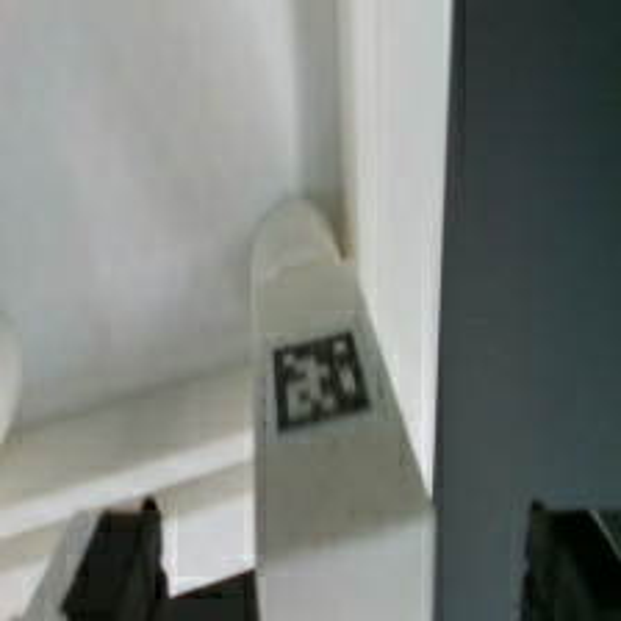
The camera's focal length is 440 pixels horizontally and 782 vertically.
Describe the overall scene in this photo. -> A pale, long piece with a rounded far end and a black-and-white square marker stuck on it stands in the middle, next to a white edge. A plain dark grey surface fills the right side, and a whitish surface with pale bars is on the left. Dark gripper fingers show at the bottom corners.
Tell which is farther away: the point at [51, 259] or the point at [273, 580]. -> The point at [51, 259] is more distant.
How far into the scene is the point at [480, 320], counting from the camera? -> Its depth is about 0.188 m.
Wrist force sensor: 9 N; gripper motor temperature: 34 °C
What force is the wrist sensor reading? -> 9 N
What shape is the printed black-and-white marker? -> It is roughly square.
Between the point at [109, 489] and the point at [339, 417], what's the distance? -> Roughly 0.097 m.
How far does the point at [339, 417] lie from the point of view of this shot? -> It's roughly 0.093 m from the lens.
